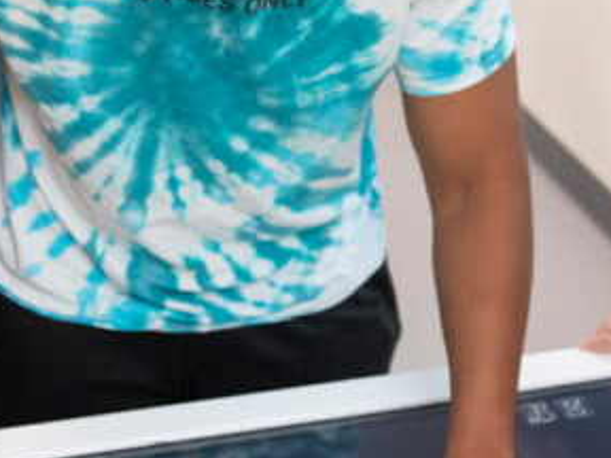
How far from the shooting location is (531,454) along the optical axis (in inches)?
51.2

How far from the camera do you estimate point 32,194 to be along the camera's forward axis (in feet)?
4.29

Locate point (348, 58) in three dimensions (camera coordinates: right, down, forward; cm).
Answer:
(3, -13, 118)

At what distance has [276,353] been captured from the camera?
1387 mm

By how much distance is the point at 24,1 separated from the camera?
1.16 m

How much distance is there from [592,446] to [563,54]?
2073 millimetres

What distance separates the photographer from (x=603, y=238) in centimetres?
314

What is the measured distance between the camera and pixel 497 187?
127 cm

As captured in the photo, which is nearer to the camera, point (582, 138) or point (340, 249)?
point (340, 249)

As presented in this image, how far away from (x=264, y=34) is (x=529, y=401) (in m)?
0.41

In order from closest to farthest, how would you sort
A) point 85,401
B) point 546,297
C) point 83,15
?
1. point 83,15
2. point 85,401
3. point 546,297

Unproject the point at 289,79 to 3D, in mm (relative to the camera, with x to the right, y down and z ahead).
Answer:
(-12, -111, 1189)

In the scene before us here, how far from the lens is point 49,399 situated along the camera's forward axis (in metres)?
1.38

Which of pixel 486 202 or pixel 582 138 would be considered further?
pixel 582 138

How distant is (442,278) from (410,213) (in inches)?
72.6

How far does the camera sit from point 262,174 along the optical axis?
125cm

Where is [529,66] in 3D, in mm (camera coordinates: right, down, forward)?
(483, -351, 3472)

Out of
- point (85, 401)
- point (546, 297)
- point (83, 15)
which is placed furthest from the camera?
point (546, 297)

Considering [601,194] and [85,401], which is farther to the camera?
[601,194]

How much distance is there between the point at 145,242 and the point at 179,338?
0.11 m

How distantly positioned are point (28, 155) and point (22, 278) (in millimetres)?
107

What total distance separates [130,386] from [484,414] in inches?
12.6

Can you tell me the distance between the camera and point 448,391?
1.35 meters
